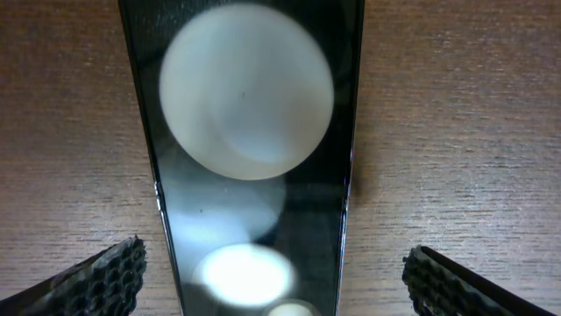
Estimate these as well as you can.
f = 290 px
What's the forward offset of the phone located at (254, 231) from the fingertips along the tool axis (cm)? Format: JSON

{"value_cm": 1.8}

